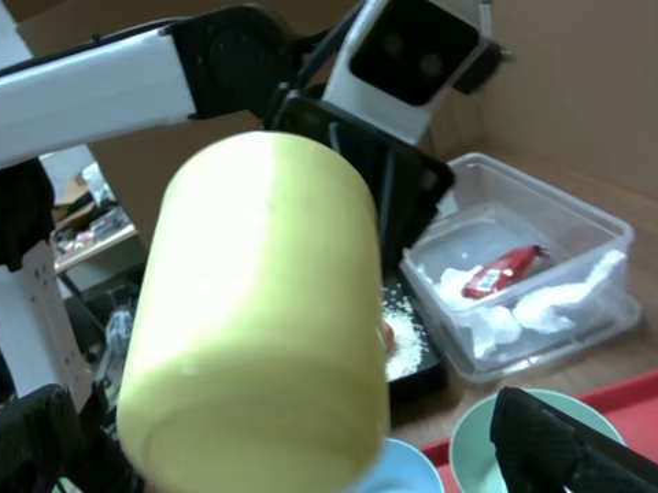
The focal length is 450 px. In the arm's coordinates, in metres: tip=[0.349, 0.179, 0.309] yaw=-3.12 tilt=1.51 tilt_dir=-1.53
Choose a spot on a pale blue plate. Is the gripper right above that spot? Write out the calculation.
Pale blue plate: at (403, 473)
Where the gripper would land: (281, 408)
Offset right in the image: about -0.017 m (measured parallel to the ground, though from here the point appears right of the landing spot)
Offset up in the image: about 0.172 m (measured parallel to the ground, though from here the point appears below the landing spot)
Image right, in the arm's axes = (cos(yaw), sin(yaw)) = (cos(-3.12), sin(-3.12)) = (-1.000, -0.022)
Image up, in the arm's axes = (-sin(yaw), cos(yaw)) = (0.022, -1.000)
Move = offset right * image right + offset up * image up = -0.017 * (-1.000, -0.022) + 0.172 * (0.022, -1.000) = (0.021, -0.172) m
Goal = tip + move = (0.349, 0.179) + (0.021, -0.172) = (0.370, 0.007) m
Length of the move = sqrt(0.021^2 + (-0.172)^2) = 0.173 m
Lined up (within 0.02 m)? 0.173 >= 0.02, so no
